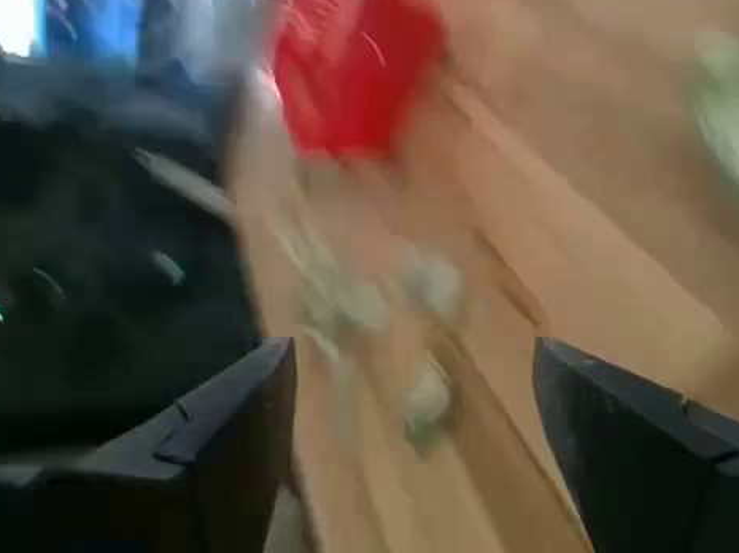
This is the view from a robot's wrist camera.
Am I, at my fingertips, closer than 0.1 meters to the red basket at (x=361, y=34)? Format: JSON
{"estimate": false}
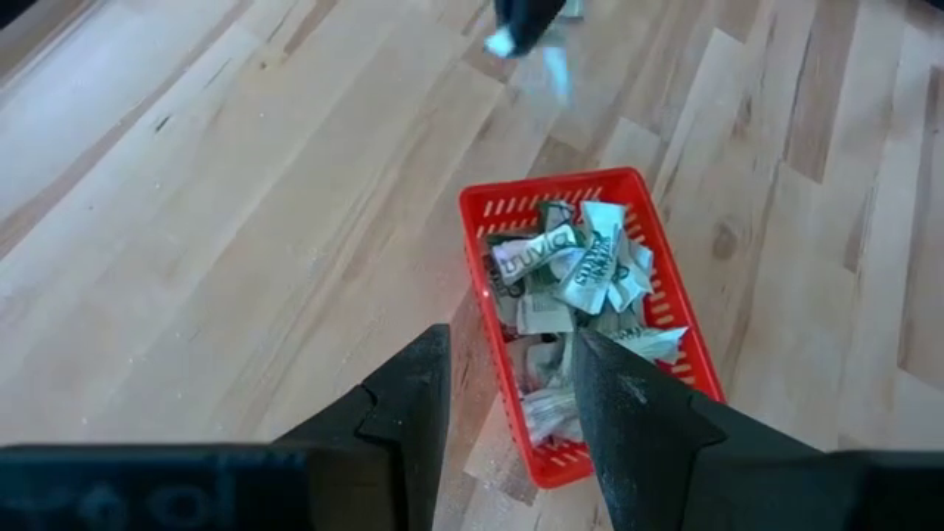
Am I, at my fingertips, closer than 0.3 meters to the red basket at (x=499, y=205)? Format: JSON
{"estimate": true}
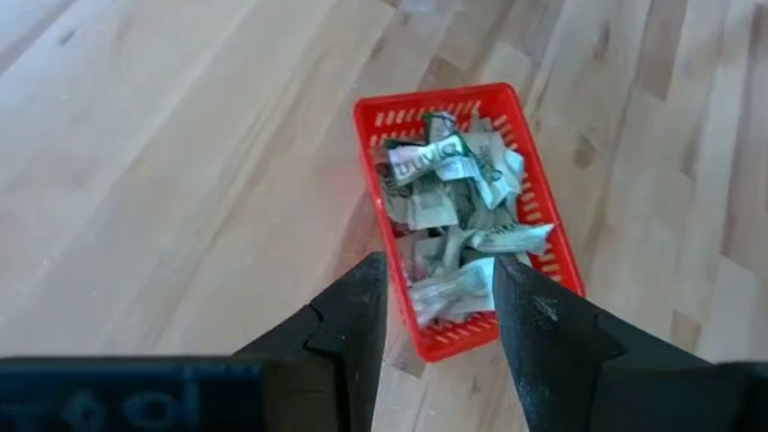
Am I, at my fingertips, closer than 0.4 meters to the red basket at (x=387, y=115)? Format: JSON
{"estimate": true}
